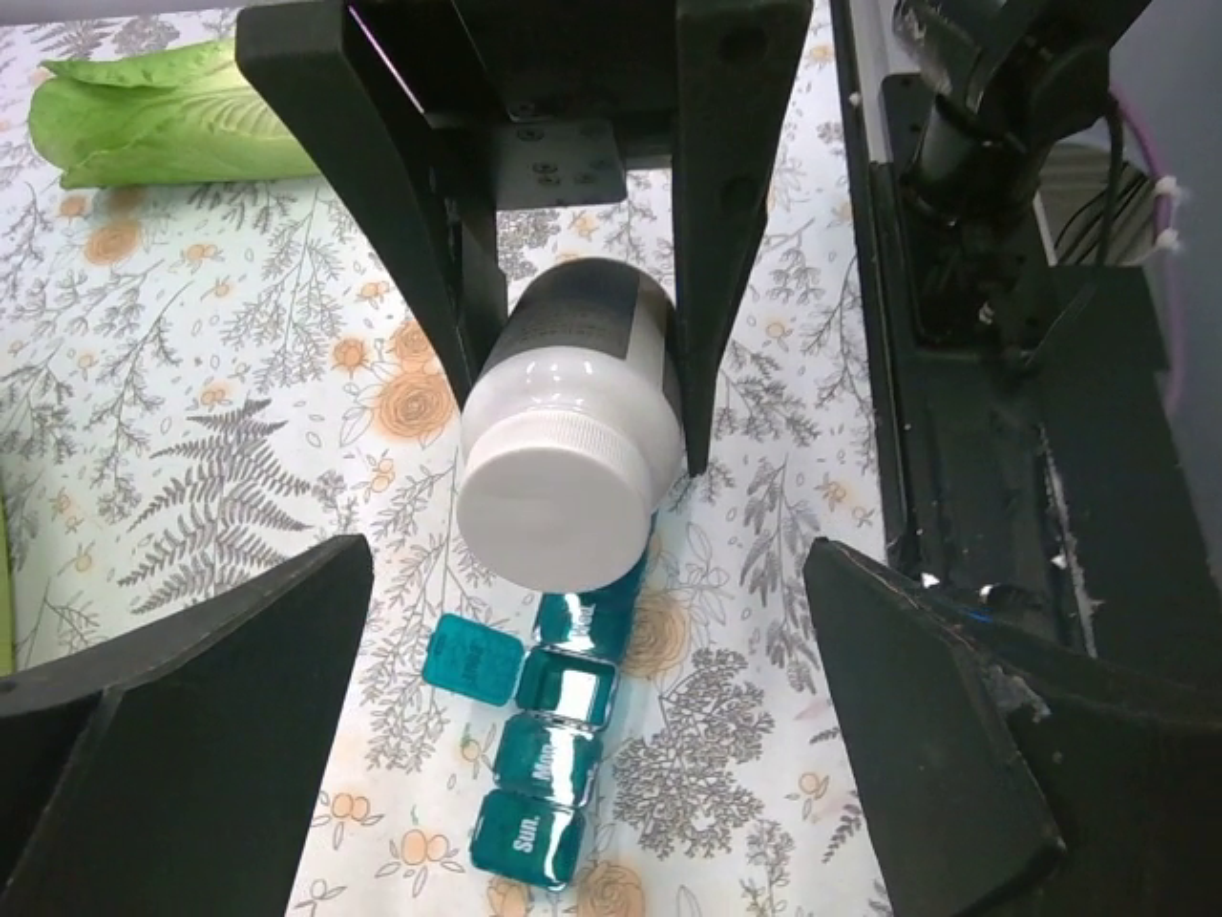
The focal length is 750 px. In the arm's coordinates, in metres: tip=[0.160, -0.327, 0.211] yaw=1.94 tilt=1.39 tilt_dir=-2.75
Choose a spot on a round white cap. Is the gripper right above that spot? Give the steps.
Round white cap: at (554, 511)
Going straight down, the gripper lands at: (590, 559)
Error right in the image ~ -0.006 m
Error up in the image ~ 0.007 m
Image right, in the arm's axes = (cos(yaw), sin(yaw)) = (cos(1.94), sin(1.94)) = (-0.361, 0.933)
Image up, in the arm's axes = (-sin(yaw), cos(yaw)) = (-0.933, -0.361)
Move = error right * image right + error up * image up = -0.006 * (-0.361, 0.933) + 0.007 * (-0.933, -0.361) = (-0.004, -0.008) m
Goal = tip + move = (0.160, -0.327) + (-0.004, -0.008) = (0.156, -0.335) m
Length of the move = sqrt((-0.004)**2 + (-0.008)**2) = 0.009 m
Lined up (within 0.02 m)? 0.009 < 0.02, so yes
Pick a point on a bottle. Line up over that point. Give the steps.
Bottle: at (569, 415)
Going straight down, the gripper lands at: (590, 559)
Error right in the image ~ -0.001 m
Error up in the image ~ 0.022 m
Image right, in the arm's axes = (cos(yaw), sin(yaw)) = (cos(1.94), sin(1.94)) = (-0.361, 0.933)
Image up, in the arm's axes = (-sin(yaw), cos(yaw)) = (-0.933, -0.361)
Move = error right * image right + error up * image up = -0.001 * (-0.361, 0.933) + 0.022 * (-0.933, -0.361) = (-0.020, -0.009) m
Goal = tip + move = (0.160, -0.327) + (-0.020, -0.009) = (0.140, -0.336) m
Length of the move = sqrt((-0.020)**2 + (-0.009)**2) = 0.022 m
Lined up to begin with (within 0.02 m)? 0.022 >= 0.02, so no
